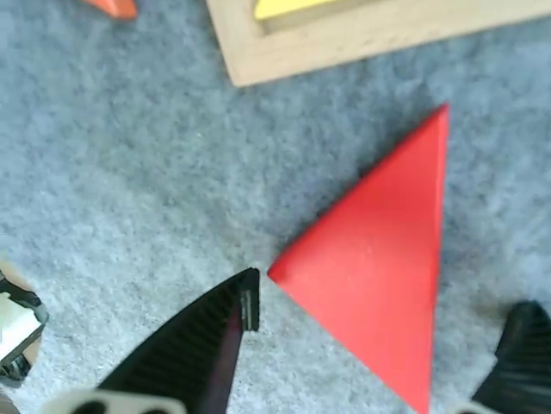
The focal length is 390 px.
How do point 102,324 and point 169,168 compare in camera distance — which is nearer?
point 169,168

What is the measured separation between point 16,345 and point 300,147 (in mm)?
165

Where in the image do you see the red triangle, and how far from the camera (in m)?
(379, 250), 0.100 m

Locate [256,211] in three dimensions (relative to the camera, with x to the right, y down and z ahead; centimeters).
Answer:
(-0.9, 0.1, 11.5)

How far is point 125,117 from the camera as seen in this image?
0.379ft

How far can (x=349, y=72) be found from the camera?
3.49 inches

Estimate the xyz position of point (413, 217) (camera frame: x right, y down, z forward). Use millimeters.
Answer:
(31, 2, 93)

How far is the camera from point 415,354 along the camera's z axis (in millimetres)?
111

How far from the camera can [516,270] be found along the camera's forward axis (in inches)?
3.77

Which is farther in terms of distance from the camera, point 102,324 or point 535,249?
point 102,324

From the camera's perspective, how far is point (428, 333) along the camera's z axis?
107 millimetres

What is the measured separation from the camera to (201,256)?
13.1 cm

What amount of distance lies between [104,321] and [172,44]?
0.124 m

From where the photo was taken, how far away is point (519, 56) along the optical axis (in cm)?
7.7

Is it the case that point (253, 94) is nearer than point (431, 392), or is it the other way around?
point (253, 94)

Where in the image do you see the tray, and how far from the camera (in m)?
(327, 47), 0.079 m

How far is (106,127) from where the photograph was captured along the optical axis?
0.392ft

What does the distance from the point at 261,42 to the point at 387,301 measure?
0.073m

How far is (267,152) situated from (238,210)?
2.2cm
